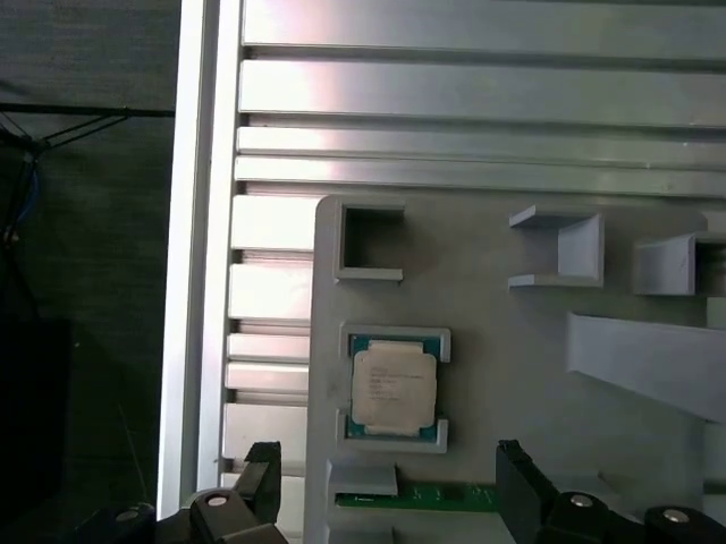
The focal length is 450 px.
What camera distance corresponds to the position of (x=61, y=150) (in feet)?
3.672

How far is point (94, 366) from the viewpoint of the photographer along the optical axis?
1.093 metres

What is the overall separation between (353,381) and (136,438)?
106.4 cm

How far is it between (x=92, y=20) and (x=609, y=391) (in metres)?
1.426

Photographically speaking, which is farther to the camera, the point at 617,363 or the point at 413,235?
the point at 413,235

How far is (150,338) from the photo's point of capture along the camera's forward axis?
3.584 feet

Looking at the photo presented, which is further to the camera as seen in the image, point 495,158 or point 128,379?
point 128,379

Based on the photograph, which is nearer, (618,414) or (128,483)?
(618,414)

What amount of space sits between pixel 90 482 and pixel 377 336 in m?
1.174

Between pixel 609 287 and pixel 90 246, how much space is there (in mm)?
1186

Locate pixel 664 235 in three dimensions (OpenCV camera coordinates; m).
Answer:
(0.167, -0.023, 0.246)

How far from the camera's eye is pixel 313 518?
24.3 centimetres

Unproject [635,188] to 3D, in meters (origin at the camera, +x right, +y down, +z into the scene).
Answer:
(0.156, -0.050, 0.253)

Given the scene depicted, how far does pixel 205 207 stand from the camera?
0.856ft

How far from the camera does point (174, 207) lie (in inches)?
10.14

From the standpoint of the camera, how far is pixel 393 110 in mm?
257

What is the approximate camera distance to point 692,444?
9.56 inches

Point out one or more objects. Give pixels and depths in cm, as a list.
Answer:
- chip (395, 385): 23.0 cm
- green memory stick (437, 496): 22.6 cm
